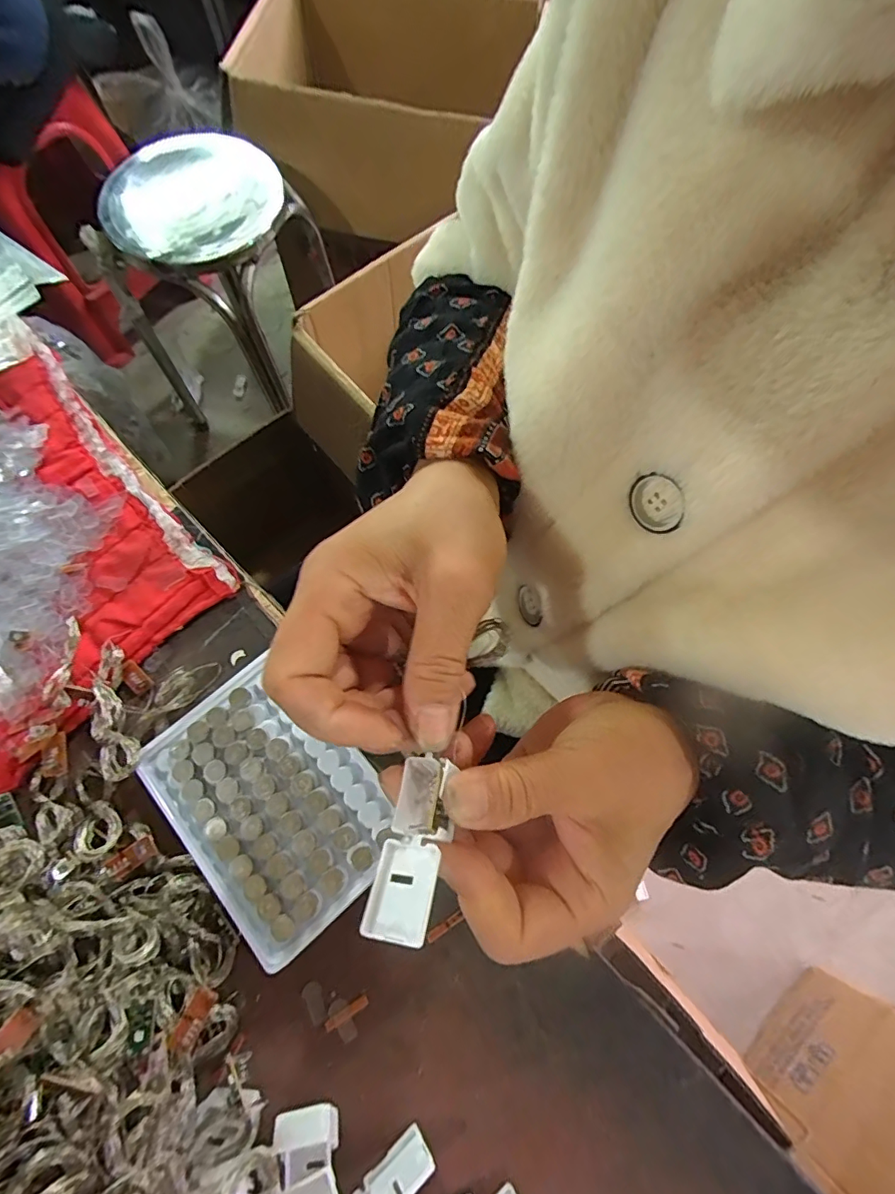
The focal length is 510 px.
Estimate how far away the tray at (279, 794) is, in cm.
26.8
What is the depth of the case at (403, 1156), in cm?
22.1
